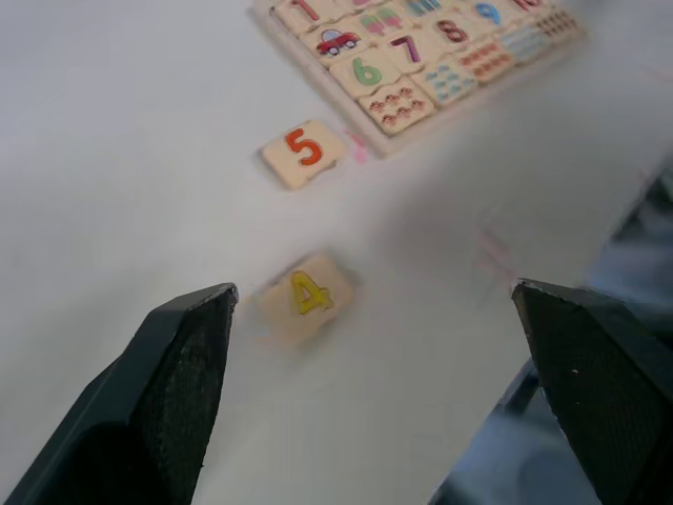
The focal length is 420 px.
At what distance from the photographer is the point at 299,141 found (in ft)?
0.675

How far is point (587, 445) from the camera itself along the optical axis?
0.073 meters

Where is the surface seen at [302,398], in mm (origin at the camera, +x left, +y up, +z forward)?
(14, -58, 162)

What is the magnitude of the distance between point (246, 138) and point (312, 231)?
2.37 inches

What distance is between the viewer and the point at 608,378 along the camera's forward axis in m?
0.068

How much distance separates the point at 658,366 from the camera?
62 millimetres

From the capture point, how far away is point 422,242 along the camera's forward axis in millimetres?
199

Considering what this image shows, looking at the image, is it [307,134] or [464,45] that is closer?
[307,134]

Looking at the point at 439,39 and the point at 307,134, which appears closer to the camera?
the point at 307,134

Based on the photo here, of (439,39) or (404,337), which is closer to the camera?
(404,337)

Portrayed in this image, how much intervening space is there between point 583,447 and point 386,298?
11.4 cm

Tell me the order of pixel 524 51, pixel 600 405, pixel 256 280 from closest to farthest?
pixel 600 405 < pixel 256 280 < pixel 524 51

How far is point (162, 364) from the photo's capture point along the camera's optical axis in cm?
6.4

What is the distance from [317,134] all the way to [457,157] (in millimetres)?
77

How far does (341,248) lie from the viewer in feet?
0.625

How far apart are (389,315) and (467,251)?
2.07 inches

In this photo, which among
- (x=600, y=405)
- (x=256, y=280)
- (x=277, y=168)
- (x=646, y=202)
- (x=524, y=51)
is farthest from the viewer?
(x=524, y=51)

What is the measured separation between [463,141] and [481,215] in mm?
46

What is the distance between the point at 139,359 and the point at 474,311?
156 mm

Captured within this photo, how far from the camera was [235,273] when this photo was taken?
17.7 centimetres

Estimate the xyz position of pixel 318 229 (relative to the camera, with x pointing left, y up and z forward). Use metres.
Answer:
(0.009, 0.010, 0.193)

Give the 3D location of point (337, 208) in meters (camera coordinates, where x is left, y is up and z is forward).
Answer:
(0.000, 0.020, 0.199)

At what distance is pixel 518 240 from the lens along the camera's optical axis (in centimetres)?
20.9
